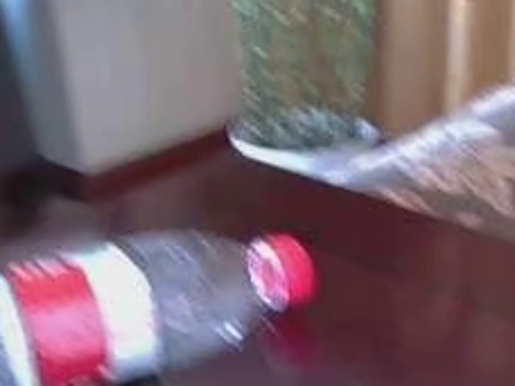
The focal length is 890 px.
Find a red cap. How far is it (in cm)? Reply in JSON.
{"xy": [281, 262], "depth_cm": 44.2}
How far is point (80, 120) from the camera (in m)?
2.50
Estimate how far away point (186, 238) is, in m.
0.43
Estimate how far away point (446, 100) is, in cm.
254.8
